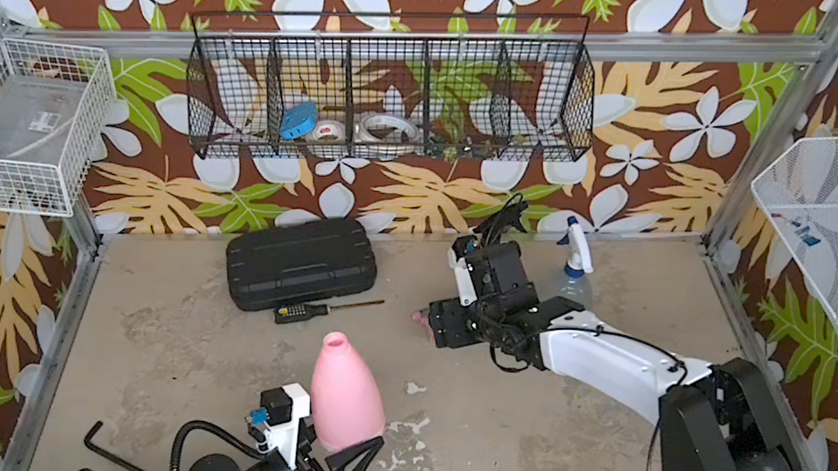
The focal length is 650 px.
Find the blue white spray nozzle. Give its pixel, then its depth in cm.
(577, 241), 98.2 cm
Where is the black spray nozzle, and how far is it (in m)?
(489, 231), 1.049 m
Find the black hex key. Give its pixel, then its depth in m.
(98, 449), 0.958 m
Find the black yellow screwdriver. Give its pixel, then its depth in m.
(283, 313), 1.092 m
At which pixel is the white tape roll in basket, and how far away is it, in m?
(382, 126), 1.001 m
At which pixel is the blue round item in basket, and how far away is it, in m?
(297, 122), 0.961 m
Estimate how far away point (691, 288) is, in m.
1.176
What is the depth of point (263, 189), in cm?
118.9
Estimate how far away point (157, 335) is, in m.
1.093
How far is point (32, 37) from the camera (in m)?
0.935
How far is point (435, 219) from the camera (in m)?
1.248
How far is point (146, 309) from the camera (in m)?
1.128
